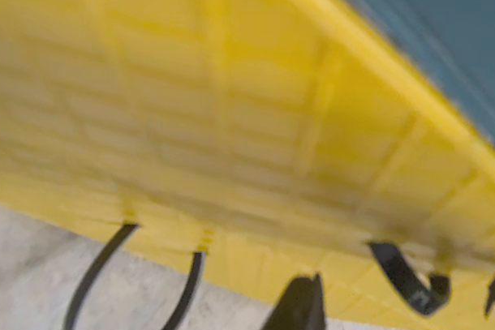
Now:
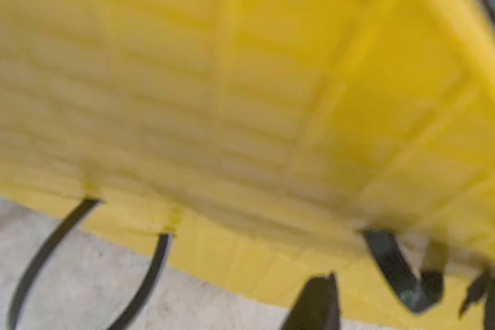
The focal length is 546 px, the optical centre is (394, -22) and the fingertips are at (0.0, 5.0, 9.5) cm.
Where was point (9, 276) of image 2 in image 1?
[66, 278]
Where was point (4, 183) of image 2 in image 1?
[54, 213]
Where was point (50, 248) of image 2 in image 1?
[98, 267]
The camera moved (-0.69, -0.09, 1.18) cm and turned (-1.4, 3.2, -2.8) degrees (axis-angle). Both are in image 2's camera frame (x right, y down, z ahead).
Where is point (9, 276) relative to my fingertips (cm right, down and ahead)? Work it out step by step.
Match in image 1: (66, 278)
Lens distortion: small, but non-square pixels can throw off triangulation
Depth ≈ 13.9 cm
Right of the camera ≈ -9.9 cm
Down from the camera ≈ 7.1 cm
Offset = (right, down, depth) − fingertips = (-9.9, 7.1, 13.9) − (0.0, 5.0, 9.5) = (-9.9, 2.1, 4.4) cm
Would closing now pinch that exact spot? no
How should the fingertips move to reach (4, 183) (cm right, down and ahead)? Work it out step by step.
Match in image 1: (54, 213)
Lens distortion: small, but non-square pixels can throw off triangulation
Depth ≈ 12.7 cm
Right of the camera ≈ -9.1 cm
Down from the camera ≈ 4.5 cm
Offset = (right, down, depth) − fingertips = (-9.1, 4.5, 12.7) − (0.0, 5.0, 9.5) = (-9.1, -0.5, 3.2) cm
Would closing now pinch that exact spot? no
